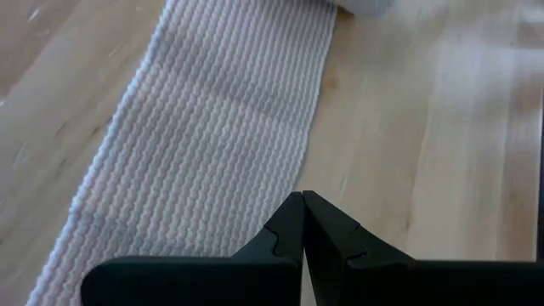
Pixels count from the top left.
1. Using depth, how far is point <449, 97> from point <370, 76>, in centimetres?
About 7.7cm.
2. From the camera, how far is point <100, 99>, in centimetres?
About 9.5cm.
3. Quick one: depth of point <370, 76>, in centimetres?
About 15.9cm.
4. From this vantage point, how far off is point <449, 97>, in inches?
About 7.6in.
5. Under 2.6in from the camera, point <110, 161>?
No.
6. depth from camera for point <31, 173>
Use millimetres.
About 84mm.
